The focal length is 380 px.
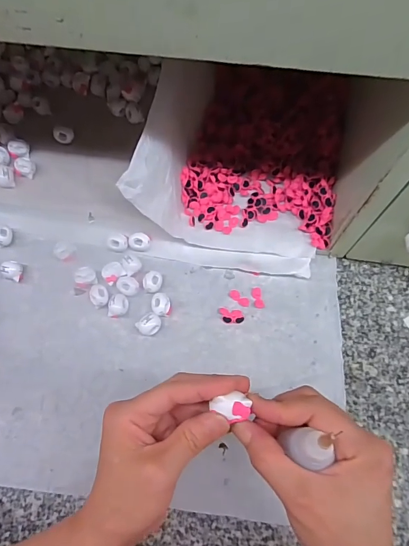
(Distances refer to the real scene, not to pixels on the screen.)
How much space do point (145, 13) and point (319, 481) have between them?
28.8 cm

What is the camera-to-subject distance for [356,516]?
205 millimetres

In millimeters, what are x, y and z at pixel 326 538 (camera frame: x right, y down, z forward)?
(64, 143, 201)

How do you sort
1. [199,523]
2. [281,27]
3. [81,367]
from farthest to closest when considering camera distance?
[81,367]
[199,523]
[281,27]

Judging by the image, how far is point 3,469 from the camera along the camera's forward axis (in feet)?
1.11

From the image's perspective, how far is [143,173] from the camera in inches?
15.32

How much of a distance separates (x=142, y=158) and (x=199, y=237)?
0.366 ft

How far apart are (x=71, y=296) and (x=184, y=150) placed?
0.21m

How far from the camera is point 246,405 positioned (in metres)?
0.24

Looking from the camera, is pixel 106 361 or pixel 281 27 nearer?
pixel 281 27

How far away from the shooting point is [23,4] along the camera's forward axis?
23.9 centimetres

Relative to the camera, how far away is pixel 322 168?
1.583 feet

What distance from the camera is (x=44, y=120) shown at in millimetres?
501

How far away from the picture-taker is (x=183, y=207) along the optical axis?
455mm

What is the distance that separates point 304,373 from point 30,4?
381 mm

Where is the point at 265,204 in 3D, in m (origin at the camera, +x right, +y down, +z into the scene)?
(0.066, -0.076, 0.462)

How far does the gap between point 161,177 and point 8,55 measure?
11.83 inches

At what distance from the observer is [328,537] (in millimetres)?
201

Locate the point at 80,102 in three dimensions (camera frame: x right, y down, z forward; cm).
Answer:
(-17.3, -22.9, 52.2)

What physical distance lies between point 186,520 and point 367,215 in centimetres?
33.8

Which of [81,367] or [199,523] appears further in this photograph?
[81,367]

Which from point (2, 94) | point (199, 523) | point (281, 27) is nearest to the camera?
point (281, 27)

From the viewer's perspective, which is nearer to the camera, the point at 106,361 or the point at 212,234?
the point at 106,361
